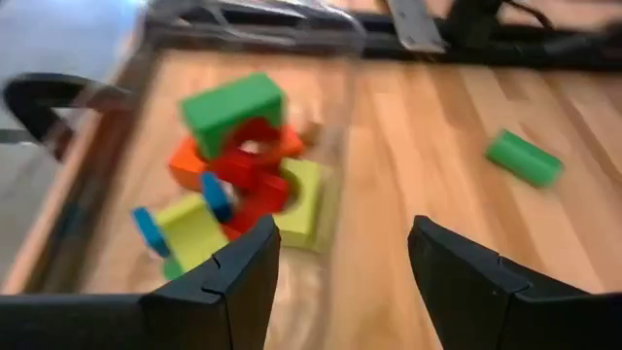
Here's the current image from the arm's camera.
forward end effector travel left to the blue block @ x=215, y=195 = 0.088 m
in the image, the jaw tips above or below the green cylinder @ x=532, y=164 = below
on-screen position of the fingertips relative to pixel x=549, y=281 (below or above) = above
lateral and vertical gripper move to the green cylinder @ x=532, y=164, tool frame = right by 0.186 m and down by 0.029 m
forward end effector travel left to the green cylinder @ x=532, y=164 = 0.172 m
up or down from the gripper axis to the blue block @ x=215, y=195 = down
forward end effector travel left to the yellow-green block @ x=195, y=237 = 0.050 m
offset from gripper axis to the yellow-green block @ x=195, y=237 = left by 0.074 m and down by 0.032 m
